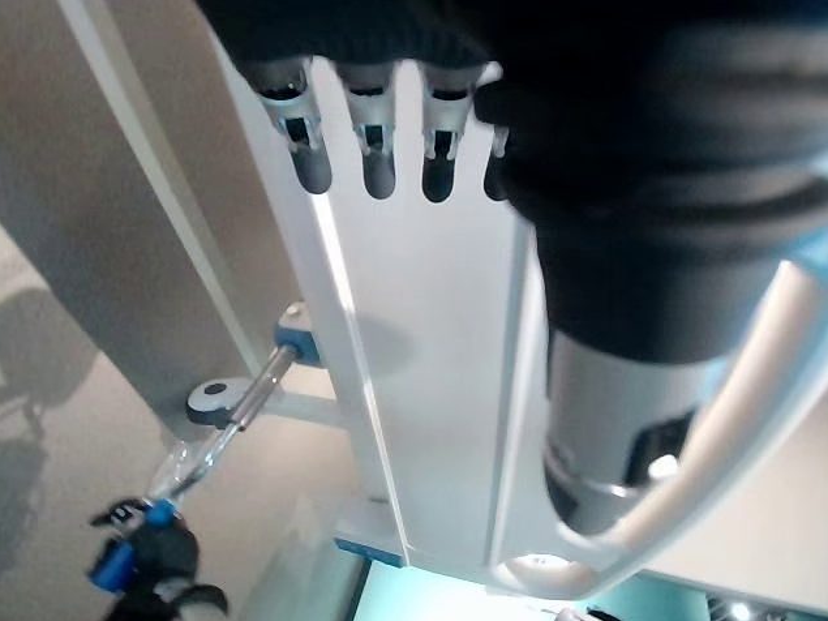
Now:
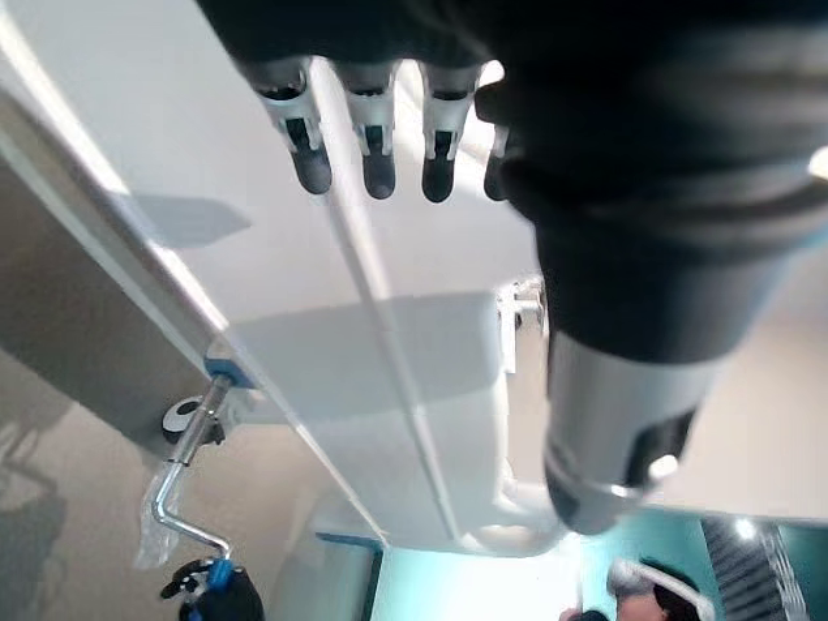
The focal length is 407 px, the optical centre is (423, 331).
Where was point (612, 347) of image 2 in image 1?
on the gripper
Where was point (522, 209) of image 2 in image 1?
on the gripper
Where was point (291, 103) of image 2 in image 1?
on the gripper
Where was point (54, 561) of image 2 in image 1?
[56, 527]
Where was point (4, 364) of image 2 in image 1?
[52, 312]
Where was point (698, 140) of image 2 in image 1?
on the gripper
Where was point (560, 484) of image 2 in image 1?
on the gripper
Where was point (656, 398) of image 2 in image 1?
on the gripper
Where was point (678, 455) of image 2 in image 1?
on the gripper
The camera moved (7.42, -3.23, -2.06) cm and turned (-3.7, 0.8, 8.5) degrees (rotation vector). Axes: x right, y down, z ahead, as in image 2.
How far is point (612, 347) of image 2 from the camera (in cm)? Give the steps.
Same point in image 1: it moves with the camera, so can't triangulate
Estimated depth ≈ 6.9 cm
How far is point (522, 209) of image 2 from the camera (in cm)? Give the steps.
Same point in image 1: it moves with the camera, so can't triangulate
Estimated depth ≈ 6.5 cm
